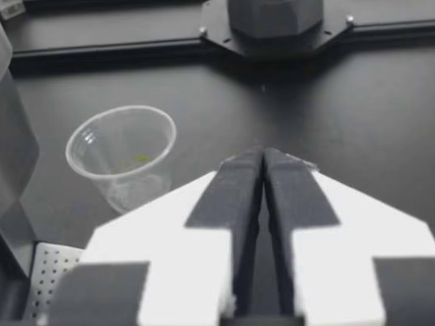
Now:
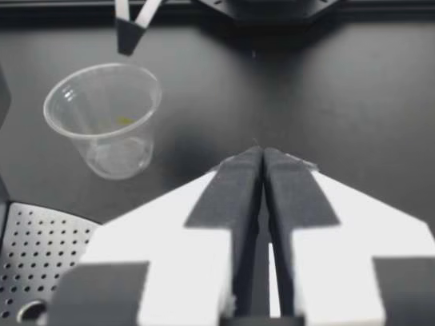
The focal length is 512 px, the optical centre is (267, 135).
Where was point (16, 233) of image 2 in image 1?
[43, 272]
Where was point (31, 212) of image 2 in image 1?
[57, 252]
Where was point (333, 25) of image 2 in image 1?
[339, 56]
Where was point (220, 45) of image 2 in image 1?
[230, 81]
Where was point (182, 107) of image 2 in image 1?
[197, 143]
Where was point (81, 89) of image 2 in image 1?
[100, 132]
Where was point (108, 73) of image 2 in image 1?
[125, 115]
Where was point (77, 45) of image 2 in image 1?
[96, 89]
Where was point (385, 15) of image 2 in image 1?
[388, 43]
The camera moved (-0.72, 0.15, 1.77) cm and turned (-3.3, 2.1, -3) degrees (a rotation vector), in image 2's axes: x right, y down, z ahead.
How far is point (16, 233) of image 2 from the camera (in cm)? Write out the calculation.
Same point in image 1: (43, 272)
Lens distortion: small
With the camera's turn undone = (43, 272) rotated by (3.3, -2.1, 3) degrees = (17, 231)
Shift in y = 231 - 233 = -2 px, too small to triangulate
Depth ≈ 37.3 cm
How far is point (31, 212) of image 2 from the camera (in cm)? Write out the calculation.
Same point in image 1: (57, 252)
Lens distortion: small
With the camera's turn undone = (57, 252) rotated by (3.3, -2.1, 3) degrees = (32, 211)
Shift in x = 32 - 31 = 1 px, too small to triangulate
Depth ≈ 38.5 cm
